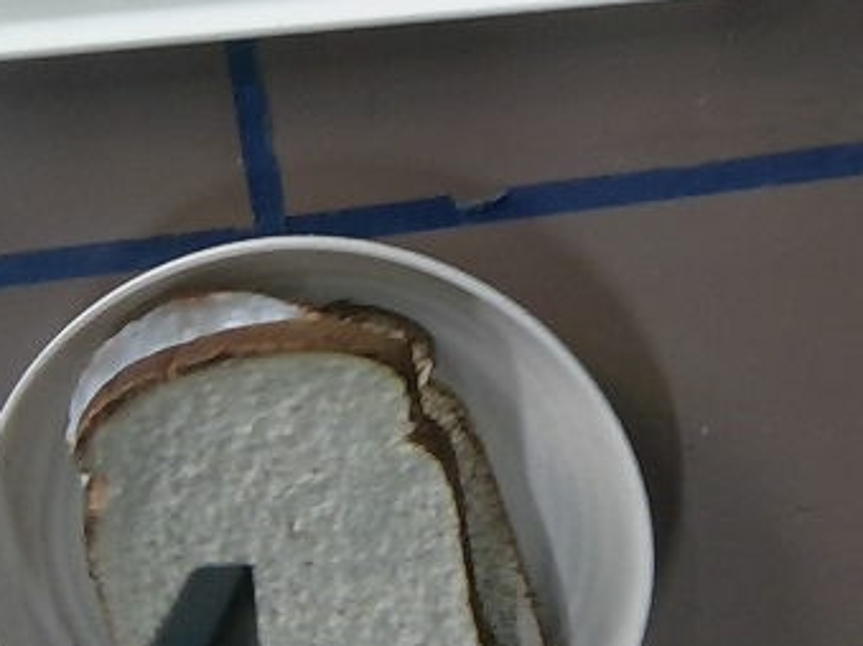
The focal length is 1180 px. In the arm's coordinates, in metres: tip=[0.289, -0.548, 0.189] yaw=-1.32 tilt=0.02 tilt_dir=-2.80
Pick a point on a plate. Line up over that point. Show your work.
Plate: at (553, 436)
Spot straight below the gripper: (562, 266)
Gap right in the picture ≈ -0.004 m
Gap up in the picture ≈ -0.051 m
Picture right, in the arm's axes = (cos(yaw), sin(yaw)) = (cos(-1.32), sin(-1.32)) = (0.248, -0.969)
Picture up, in the arm's axes = (-sin(yaw), cos(yaw)) = (0.969, 0.248)
Move = gap right · picture right + gap up · picture up = -0.004 · (0.248, -0.969) + (-0.051) · (0.969, 0.248) = (-0.050, -0.009) m
Goal = tip + move = (0.289, -0.548) + (-0.050, -0.009) = (0.239, -0.557) m
Length of the move = √((-0.050)² + (-0.009)²) = 0.051 m
Lined up already (within 0.02 m)? 0.051 ≥ 0.02, so no
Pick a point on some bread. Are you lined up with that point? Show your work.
Bread: at (281, 436)
Spot straight below the gripper: (562, 266)
Gap right in the picture ≈ -0.076 m
Gap up in the picture ≈ -0.034 m
Picture right, in the arm's axes = (cos(yaw), sin(yaw)) = (cos(-1.32), sin(-1.32)) = (0.248, -0.969)
Picture up, in the arm's axes = (-sin(yaw), cos(yaw)) = (0.969, 0.248)
Move = gap right · picture right + gap up · picture up = -0.076 · (0.248, -0.969) + (-0.034) · (0.969, 0.248) = (-0.052, 0.065) m
Goal = tip + move = (0.289, -0.548) + (-0.052, 0.065) = (0.237, -0.483) m
Length of the move = √((-0.052)² + 0.065²) = 0.083 m
Lined up (within 0.02 m)? 0.083 ≥ 0.02, so no
